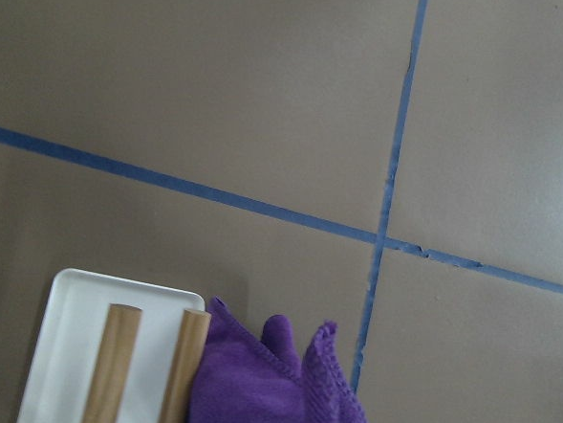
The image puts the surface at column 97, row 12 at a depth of 33 centimetres.
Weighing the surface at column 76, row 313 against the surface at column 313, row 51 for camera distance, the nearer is the surface at column 76, row 313.
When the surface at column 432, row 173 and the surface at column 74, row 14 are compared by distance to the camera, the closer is the surface at column 74, row 14.
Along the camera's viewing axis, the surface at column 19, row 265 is 30 centimetres out.
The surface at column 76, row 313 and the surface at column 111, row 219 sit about 7 centimetres from each other.
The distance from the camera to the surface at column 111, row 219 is 33 centimetres.
